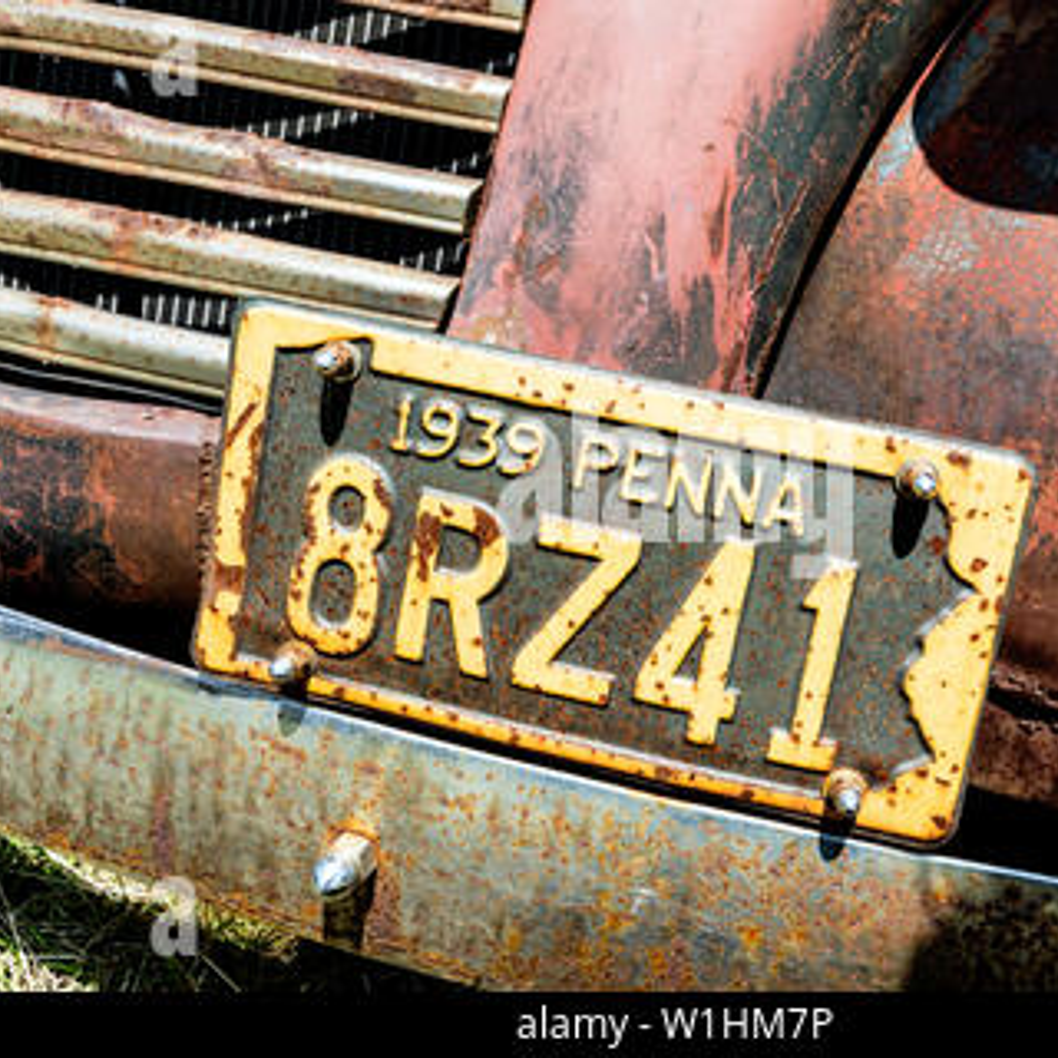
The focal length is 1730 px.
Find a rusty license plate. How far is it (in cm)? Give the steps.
Location: (613, 570)
Edges: (223, 477), (990, 656)
Size in pixels = √((990 − 223)² + (656 − 477)²) = 788 px
True size ≈ 30.3 cm
Distance from the camera = focal length × true size ÷ size in pixels = 1730 × 30.3 ÷ 788 = 66.5 cm
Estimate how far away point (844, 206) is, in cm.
73.4
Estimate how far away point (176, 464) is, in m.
0.750
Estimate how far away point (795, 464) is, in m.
0.651
